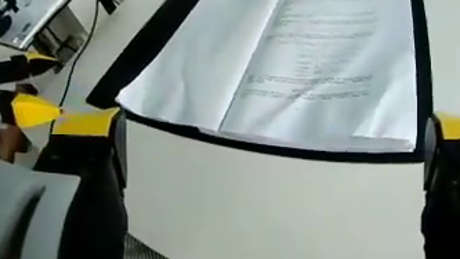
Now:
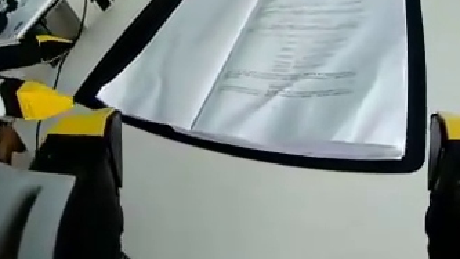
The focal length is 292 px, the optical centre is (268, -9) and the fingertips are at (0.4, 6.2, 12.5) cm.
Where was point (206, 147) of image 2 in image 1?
[233, 146]
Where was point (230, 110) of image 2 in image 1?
[255, 112]
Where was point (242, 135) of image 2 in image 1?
[268, 134]
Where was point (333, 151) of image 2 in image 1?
[354, 146]
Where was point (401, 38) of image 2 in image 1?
[410, 46]
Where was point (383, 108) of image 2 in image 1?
[397, 108]
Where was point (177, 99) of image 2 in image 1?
[201, 101]
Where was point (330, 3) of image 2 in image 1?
[344, 13]
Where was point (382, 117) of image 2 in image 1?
[396, 115]
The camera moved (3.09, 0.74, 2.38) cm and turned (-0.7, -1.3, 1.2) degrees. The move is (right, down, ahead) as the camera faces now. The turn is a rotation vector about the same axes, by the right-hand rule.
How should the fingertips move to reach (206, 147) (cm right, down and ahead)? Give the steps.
Match in image 1: (233, 146)
Lens distortion: too large to triangulate
Estimated depth ~ 23.2 cm
Right of the camera ~ -5.6 cm
Down from the camera ~ 14.1 cm
Offset = (right, down, depth) - fingertips = (-5.6, 14.1, 23.2) - (0.4, 6.2, 12.5) = (-6.0, 7.9, 10.7) cm
Between the fingers? no
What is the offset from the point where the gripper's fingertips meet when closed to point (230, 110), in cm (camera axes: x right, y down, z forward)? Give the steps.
Match in image 1: (255, 112)
Lens distortion: too large to triangulate
Estimated depth ~ 24.6 cm
Right of the camera ~ -3.5 cm
Down from the camera ~ 10.7 cm
Offset = (right, down, depth) - fingertips = (-3.5, 10.7, 24.6) - (0.4, 6.2, 12.5) = (-3.9, 4.5, 12.1) cm
Between the fingers? no
